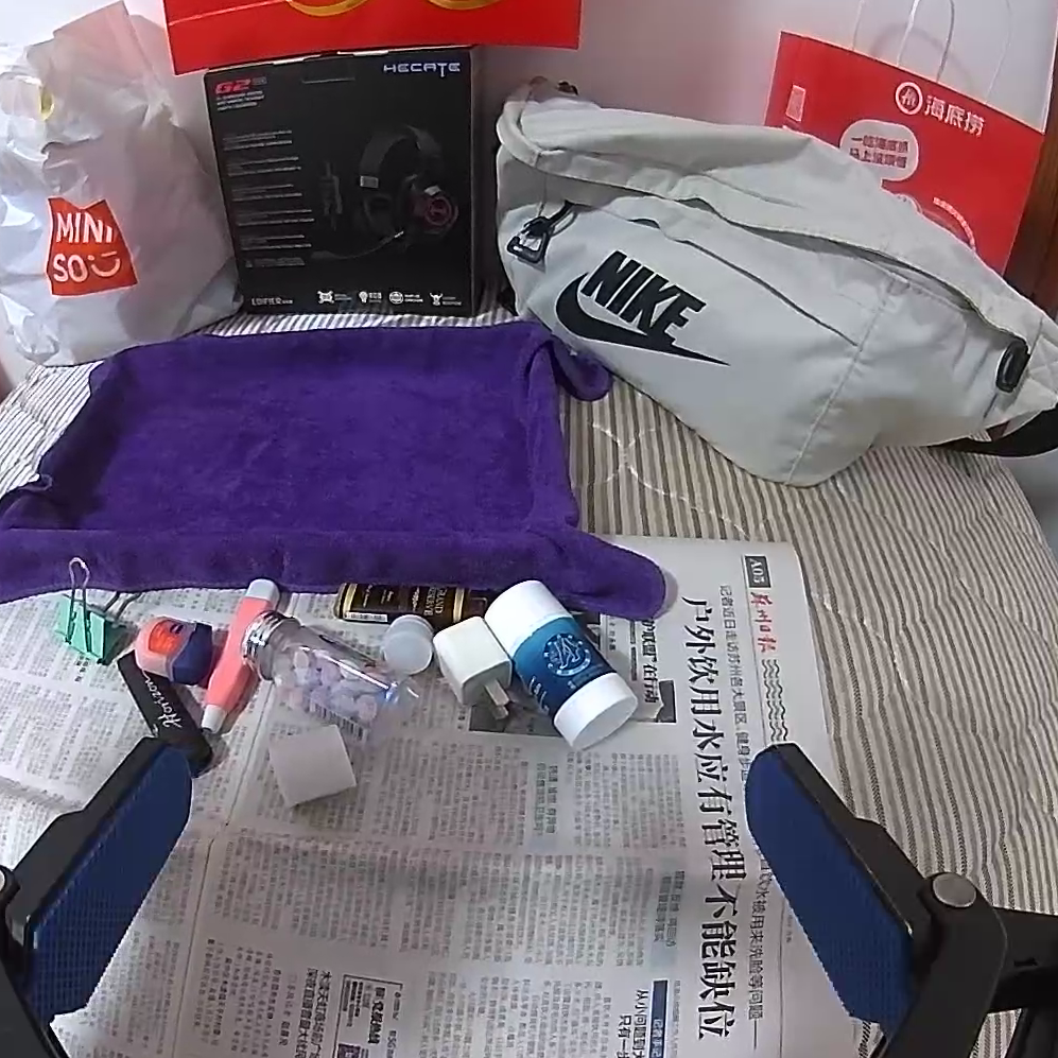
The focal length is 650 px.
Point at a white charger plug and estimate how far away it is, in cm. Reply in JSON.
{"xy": [472, 660], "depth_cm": 28.6}
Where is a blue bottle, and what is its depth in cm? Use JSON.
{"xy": [562, 665], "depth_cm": 27.2}
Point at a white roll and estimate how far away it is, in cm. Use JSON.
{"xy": [313, 763], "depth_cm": 25.1}
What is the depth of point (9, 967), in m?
0.05
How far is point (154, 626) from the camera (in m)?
0.30
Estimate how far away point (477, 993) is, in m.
0.21
